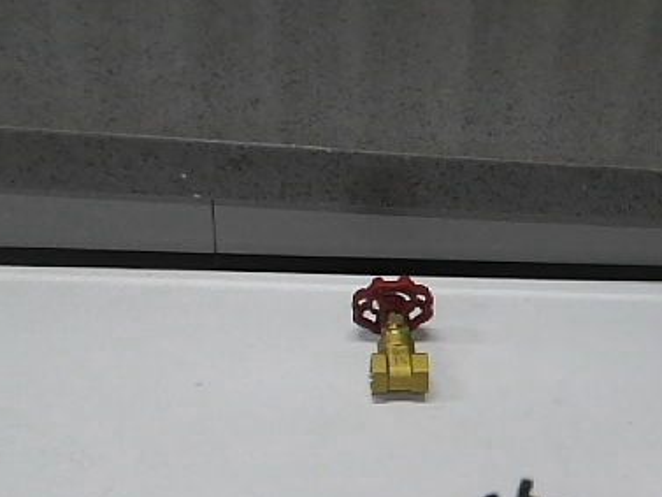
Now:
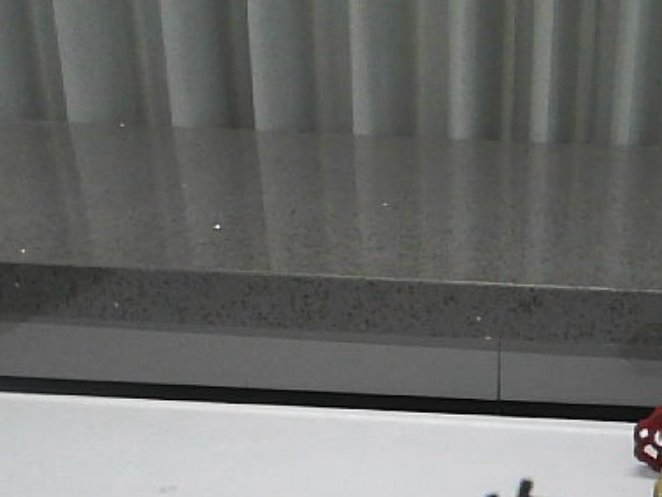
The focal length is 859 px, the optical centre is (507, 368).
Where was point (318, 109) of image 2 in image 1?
out of view
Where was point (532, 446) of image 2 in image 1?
[253, 310]
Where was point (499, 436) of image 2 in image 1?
[217, 298]
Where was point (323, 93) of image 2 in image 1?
out of view
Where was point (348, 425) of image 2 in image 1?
[46, 290]
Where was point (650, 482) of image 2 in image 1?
[368, 347]
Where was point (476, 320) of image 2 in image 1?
[181, 177]
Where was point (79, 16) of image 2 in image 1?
out of view
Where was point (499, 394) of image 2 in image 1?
[216, 247]
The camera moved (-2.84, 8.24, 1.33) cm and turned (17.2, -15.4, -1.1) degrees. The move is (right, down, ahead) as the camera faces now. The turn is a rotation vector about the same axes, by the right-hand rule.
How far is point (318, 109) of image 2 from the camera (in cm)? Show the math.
Same point in image 1: out of view, so can't triangulate
Depth by eye ≈ 116.8 cm
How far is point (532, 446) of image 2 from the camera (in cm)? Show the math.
Same point in image 1: (253, 310)
Lens distortion: small
With the camera's turn undone = (253, 310) rotated by (-17.2, 15.4, 1.1) degrees = (488, 568)
Parallax in y = 568 − 446 = 122 px
Pixels from centre = 568 − 368 = 200 px
Depth = (focal length × move down − pixels from centre × move ahead) / parallax = (859 × 8.24 − 200 × 1.33) / 122 = (7078.16 − 266) / 122 = 6812.16 / 122 = 55.8 cm
